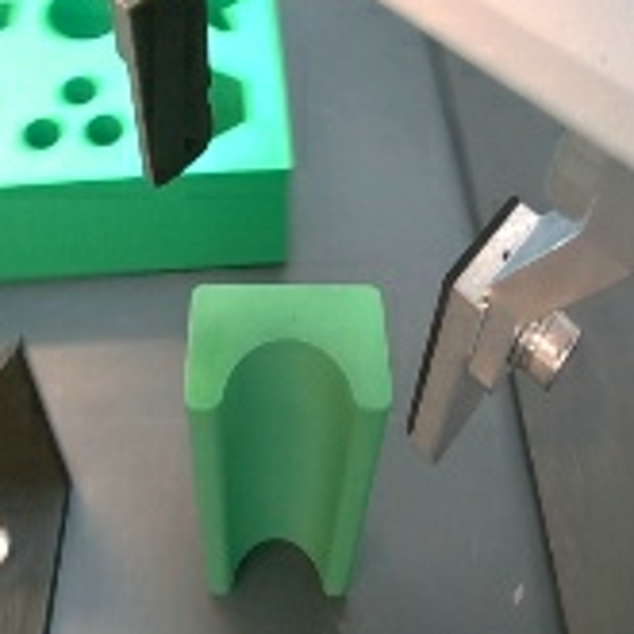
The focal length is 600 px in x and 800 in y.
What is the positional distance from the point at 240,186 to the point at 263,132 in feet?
0.086

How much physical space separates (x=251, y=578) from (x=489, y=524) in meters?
0.106

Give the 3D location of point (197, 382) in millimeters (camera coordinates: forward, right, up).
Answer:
(168, -34, -14)

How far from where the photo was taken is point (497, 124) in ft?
1.221

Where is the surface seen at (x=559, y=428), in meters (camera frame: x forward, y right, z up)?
(0.271, 0.106, -0.037)

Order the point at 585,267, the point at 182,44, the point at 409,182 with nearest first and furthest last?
1. the point at 585,267
2. the point at 182,44
3. the point at 409,182

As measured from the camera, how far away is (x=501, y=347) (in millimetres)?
108

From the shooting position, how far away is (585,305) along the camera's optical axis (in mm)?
284

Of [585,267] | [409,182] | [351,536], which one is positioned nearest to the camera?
[585,267]

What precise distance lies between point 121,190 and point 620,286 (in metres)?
0.232

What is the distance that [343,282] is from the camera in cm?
33.3

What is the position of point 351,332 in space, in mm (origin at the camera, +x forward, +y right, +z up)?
(182, 10, -4)

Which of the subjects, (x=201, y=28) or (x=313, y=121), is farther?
(x=313, y=121)

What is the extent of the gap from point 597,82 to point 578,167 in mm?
26

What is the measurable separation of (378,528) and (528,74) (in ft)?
0.677

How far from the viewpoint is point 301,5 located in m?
0.478

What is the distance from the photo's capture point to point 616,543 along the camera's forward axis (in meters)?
0.235

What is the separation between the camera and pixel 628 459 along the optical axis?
0.803ft

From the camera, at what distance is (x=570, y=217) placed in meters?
0.097

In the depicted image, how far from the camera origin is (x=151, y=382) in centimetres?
28.9

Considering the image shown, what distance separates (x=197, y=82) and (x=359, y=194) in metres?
0.221

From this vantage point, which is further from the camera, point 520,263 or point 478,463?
point 478,463

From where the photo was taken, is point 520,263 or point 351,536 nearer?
point 520,263
